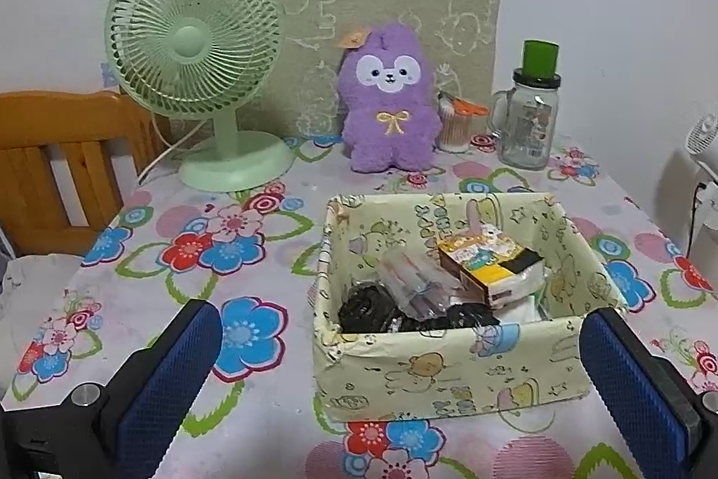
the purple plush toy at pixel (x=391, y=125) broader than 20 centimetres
no

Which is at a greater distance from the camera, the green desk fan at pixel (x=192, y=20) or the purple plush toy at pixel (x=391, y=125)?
the purple plush toy

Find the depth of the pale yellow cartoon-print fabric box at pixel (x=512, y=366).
24.0 centimetres

